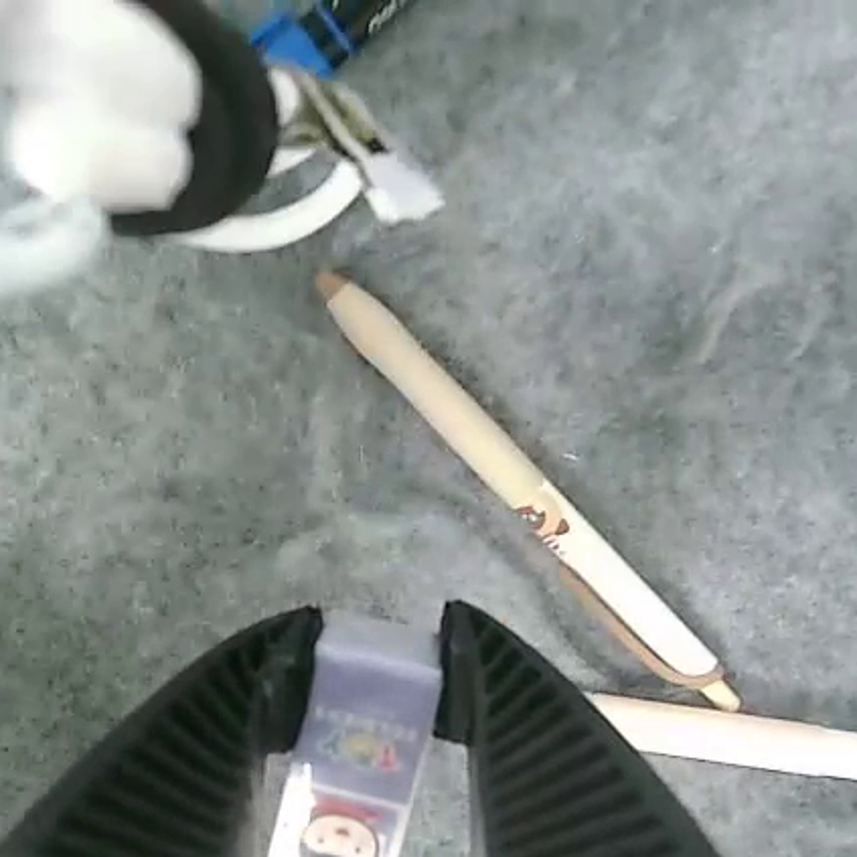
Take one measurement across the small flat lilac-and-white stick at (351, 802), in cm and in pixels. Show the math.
Real span ≈ 1.7 cm
Edges: (283, 787), (408, 816)
Span in the image = √((408 - 283)² + (816 - 787)²) = 128 px
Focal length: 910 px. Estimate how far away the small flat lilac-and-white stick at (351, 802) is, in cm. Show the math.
Distance from the camera = focal length × real span / span in the image = 910 × 1.7 / 128 = 12.1 cm
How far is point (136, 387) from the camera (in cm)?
21.3
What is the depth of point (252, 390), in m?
0.213
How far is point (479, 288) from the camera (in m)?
0.204
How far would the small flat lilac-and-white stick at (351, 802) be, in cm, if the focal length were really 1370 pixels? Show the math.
Distance from the camera = focal length × real span / span in the image = 1370 × 1.7 / 128 = 18.2 cm
